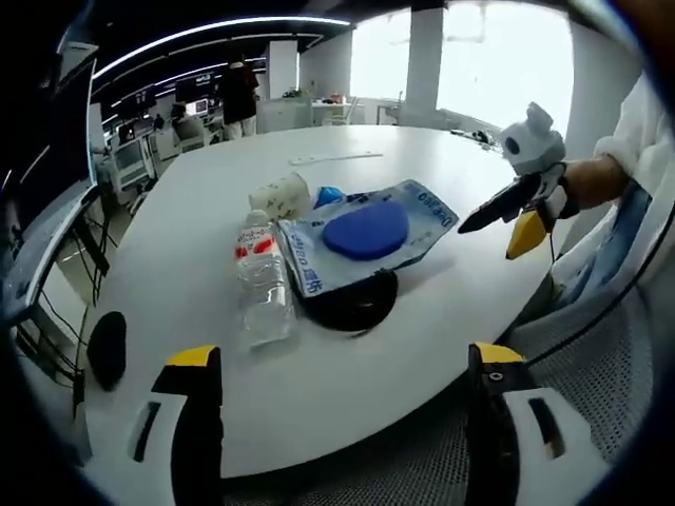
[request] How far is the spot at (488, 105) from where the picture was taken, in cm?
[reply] 174.0
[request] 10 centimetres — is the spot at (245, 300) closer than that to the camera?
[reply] No
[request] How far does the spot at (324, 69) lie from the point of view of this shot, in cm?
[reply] 418.5
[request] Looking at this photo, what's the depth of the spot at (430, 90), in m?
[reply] 2.250
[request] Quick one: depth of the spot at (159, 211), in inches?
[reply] 14.8
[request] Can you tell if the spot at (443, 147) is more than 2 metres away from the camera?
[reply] No
